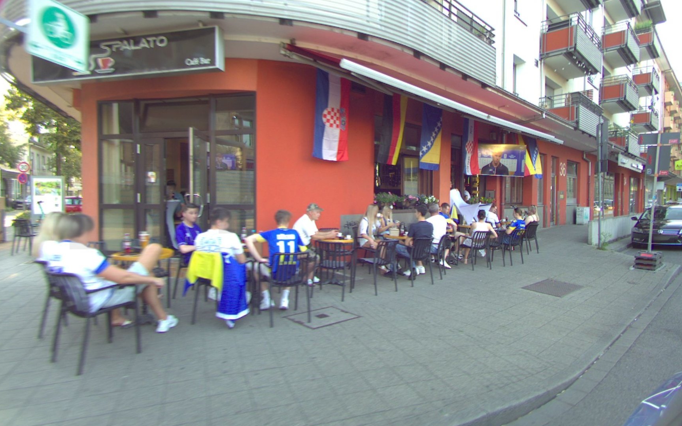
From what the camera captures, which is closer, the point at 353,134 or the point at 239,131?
the point at 239,131

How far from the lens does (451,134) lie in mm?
10780

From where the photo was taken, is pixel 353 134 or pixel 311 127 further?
pixel 353 134

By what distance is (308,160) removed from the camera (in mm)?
7367

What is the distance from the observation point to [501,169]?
12204mm

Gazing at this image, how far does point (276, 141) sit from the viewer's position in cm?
715

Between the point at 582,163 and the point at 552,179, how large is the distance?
489 cm

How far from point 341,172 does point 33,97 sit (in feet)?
27.8

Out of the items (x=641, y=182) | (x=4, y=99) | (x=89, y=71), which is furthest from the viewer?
(x=641, y=182)

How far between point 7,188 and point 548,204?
60.5m

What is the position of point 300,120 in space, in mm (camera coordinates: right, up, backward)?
(-751, 1654, -7265)

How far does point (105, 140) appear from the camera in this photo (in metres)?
7.92

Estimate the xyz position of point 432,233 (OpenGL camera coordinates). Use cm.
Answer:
(158, -35, -679)

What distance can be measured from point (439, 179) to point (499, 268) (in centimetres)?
312

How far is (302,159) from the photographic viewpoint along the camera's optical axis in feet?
24.0

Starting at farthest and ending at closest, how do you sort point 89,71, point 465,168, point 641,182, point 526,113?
point 641,182
point 526,113
point 465,168
point 89,71

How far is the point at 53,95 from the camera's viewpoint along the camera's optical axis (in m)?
9.95

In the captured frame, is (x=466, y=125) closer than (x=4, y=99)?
Yes

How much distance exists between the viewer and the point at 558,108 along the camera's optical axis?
14743 mm

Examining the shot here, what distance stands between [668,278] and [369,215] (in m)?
5.98

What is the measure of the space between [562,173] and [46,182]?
80.6ft

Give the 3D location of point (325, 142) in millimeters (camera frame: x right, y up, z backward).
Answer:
(-287, 1256, -7289)

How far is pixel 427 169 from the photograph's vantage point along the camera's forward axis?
10640 millimetres
